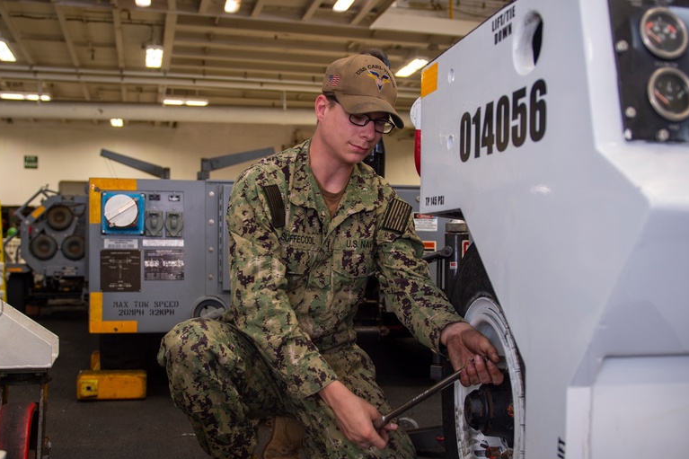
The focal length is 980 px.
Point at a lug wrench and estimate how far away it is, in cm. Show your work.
Pixel: (425, 396)
Edge pixels: (372, 424), (504, 359)
Size in the image = sqrt((504 - 372)^2 + (424 - 359)^2) = 147 px
Real size ≈ 37.4 cm
Distance = focal length * real size / size in the image = 980 * 37.4 / 147 = 249.3 cm
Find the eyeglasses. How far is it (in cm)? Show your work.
Pixel: (366, 119)
Edge pixels: (324, 94), (392, 130)
Size in the image = sqrt((392 - 324)^2 + (130 - 94)^2) = 77 px
Real size ≈ 22.1 cm
Distance = focal length * real size / size in the image = 980 * 22.1 / 77 = 281.3 cm
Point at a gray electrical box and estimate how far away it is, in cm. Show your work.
Pixel: (172, 251)
Edge pixels: (88, 262), (446, 219)
Size in the image = sqrt((446 - 88)^2 + (262 - 219)^2) = 361 px
Real size ≈ 164.8 cm
Distance = focal length * real size / size in the image = 980 * 164.8 / 361 = 447.4 cm
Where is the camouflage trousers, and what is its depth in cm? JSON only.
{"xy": [259, 393], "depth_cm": 295.9}
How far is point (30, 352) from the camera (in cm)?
270.5
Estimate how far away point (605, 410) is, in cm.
192.2
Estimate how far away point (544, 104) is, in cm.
201.1
